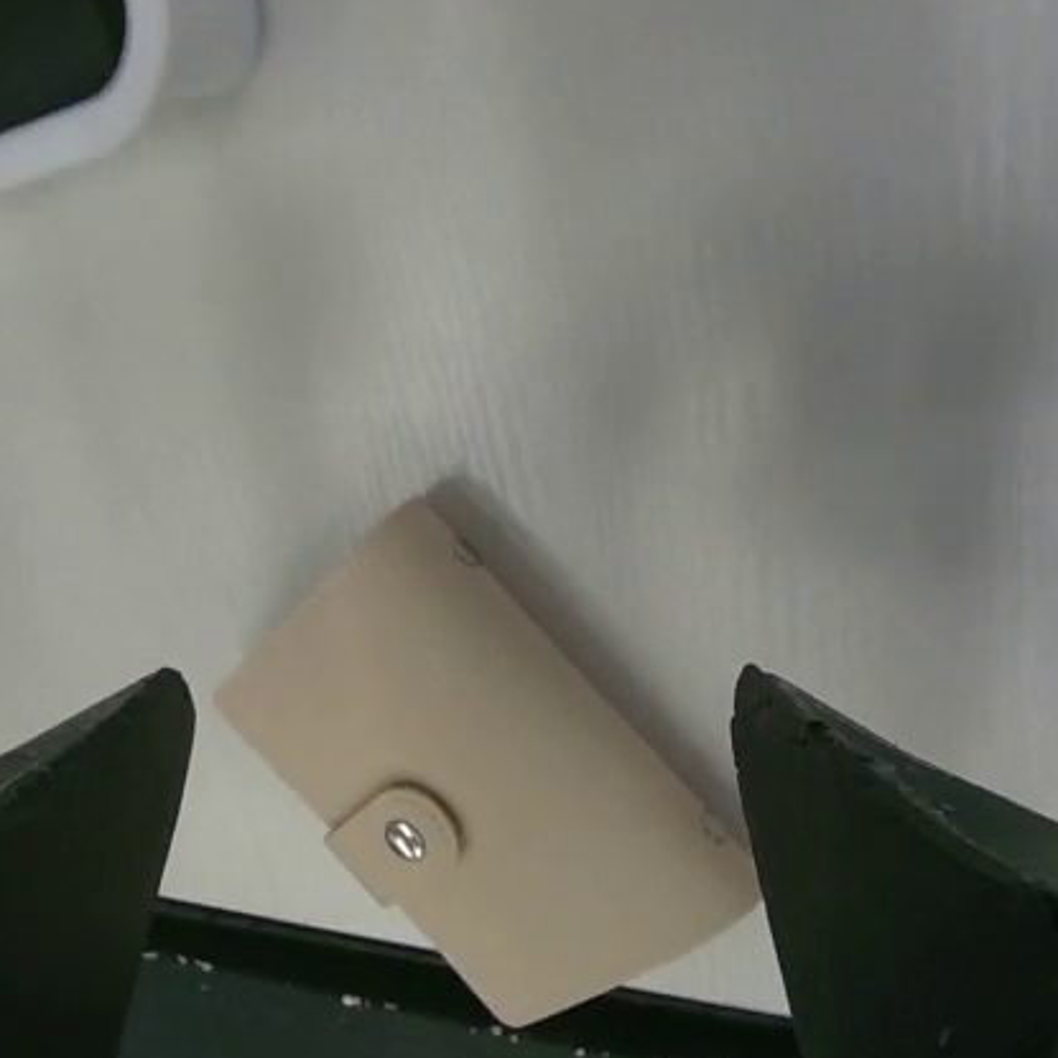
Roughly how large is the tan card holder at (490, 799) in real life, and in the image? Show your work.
Physical size ≈ 10.3 cm
Edges: (308, 598), (646, 970)
Size in pixels = √((646 − 308)² + (970 − 598)²) = 503 px
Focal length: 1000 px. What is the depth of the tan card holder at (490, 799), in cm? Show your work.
Depth = focal length × physical size ÷ size in pixels = 1000 × 10.3 ÷ 503 = 20.5 cm
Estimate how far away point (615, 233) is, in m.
0.169
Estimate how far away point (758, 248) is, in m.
0.160
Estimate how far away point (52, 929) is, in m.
0.099
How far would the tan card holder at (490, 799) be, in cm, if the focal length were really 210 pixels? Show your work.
Depth = focal length × physical size ÷ size in pixels = 210 × 10.3 ÷ 503 = 4.3 cm
